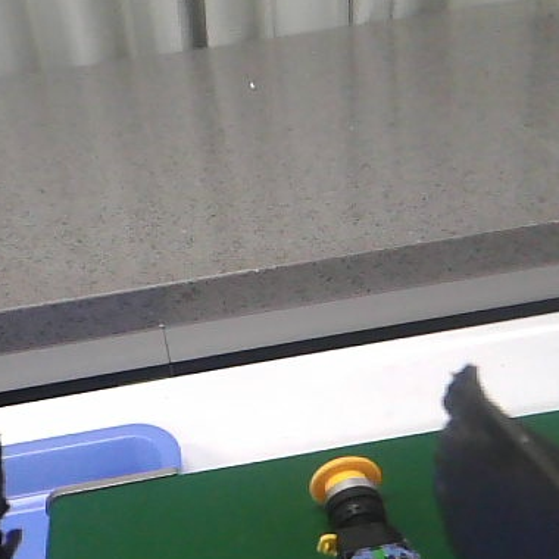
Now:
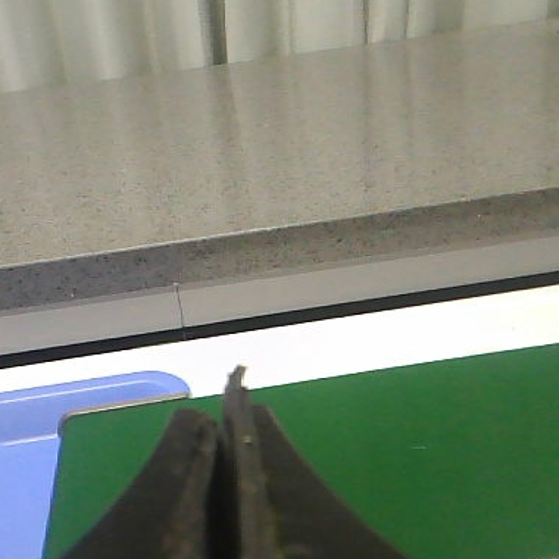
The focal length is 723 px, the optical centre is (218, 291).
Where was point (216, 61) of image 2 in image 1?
[197, 43]
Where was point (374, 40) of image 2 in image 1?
[360, 21]
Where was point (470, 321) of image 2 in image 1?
[459, 357]
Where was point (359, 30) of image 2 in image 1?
[344, 12]
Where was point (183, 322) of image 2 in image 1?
[170, 358]
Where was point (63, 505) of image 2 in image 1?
out of view
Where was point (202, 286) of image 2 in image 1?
[188, 325]
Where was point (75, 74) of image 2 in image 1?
[50, 60]
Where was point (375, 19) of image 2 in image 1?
[361, 1]
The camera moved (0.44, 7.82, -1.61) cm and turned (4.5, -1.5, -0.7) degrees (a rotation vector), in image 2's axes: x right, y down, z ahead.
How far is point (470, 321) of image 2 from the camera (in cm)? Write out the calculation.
Match in image 1: (459, 357)
Lens distortion: small
Without the rotation = (459, 357) rotated by (-4.5, 1.5, 0.7) degrees = (482, 419)
Shift in y = 419 − 321 = 98 px
Pixels from centre = 419 − 291 = 128 px
Depth = (focal length × move down − pixels from centre × move ahead) / shift = (723 × 7.82 − 128 × (-1.61)) / 98 = (5653.86 − (-206.08)) / 98 = 5859.94 / 98 = 59.8 cm
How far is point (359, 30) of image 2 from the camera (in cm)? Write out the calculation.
Match in image 1: (344, 12)
Lens distortion: small
Without the rotation = (344, 12) rotated by (-4.5, 1.5, 0.7) degrees = (363, 76)
Shift in y = 76 − 30 = 46 px
Pixels from centre = 76 − 291 = -215 px
Depth = (focal length × move down − pixels from centre × move ahead) / shift = (723 × 7.82 − (-215) × (-1.61)) / 46 = (5653.86 − 346.15) / 46 = 5307.71 / 46 = 115.4 cm
